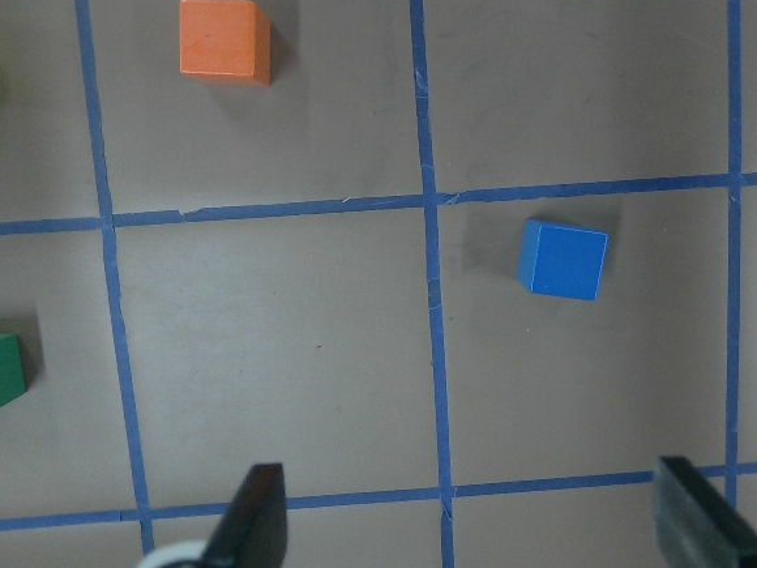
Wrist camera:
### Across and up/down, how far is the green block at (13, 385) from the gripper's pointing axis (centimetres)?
31.9 to the left, 7.4 down

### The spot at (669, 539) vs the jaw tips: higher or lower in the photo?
lower

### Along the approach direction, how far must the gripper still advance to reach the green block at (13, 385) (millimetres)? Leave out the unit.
288

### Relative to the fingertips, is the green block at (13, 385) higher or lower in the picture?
higher

